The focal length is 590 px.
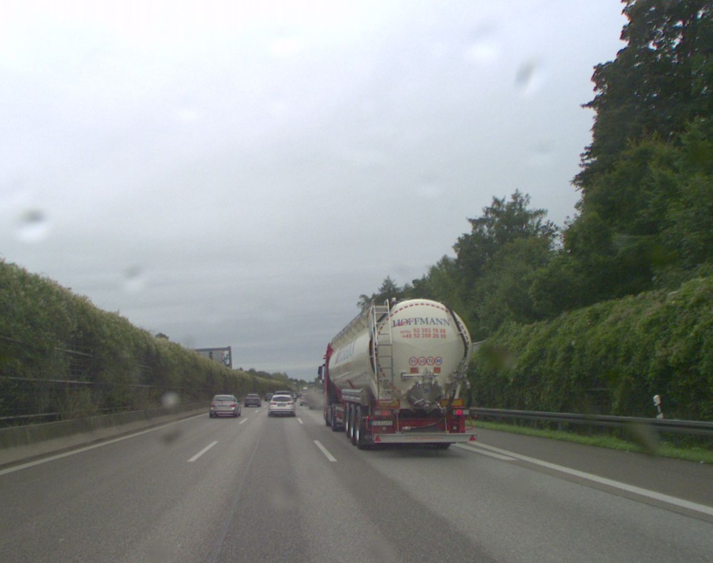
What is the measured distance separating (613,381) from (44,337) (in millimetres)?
17375

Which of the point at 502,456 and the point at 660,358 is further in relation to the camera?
the point at 660,358

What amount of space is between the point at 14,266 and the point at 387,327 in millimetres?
9793

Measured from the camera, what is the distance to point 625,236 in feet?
74.8

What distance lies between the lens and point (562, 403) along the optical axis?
2406 centimetres

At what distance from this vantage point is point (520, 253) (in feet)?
129

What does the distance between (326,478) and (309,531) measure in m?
3.96

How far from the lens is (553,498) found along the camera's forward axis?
842 cm

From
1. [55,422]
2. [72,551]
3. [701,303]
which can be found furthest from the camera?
[701,303]

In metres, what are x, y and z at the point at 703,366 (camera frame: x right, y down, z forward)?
(8.70, 2.29, 16.57)

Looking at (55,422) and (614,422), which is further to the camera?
(614,422)

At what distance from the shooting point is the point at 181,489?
341 inches

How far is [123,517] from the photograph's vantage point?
663 cm

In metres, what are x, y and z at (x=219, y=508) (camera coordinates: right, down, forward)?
(-1.80, 2.92, 7.24)

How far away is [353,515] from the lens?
7.02m

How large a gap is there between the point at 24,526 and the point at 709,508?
8.42 meters

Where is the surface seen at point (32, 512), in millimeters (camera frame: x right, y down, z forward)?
(-4212, 2910, 6800)

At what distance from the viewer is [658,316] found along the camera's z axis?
18.3 meters

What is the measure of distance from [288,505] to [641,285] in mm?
19668

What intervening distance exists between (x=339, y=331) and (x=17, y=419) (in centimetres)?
1096

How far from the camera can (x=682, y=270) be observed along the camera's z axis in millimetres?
19394

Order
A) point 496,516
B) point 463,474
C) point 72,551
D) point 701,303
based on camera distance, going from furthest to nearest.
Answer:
point 701,303 > point 463,474 > point 496,516 > point 72,551

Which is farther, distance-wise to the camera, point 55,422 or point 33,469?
point 55,422
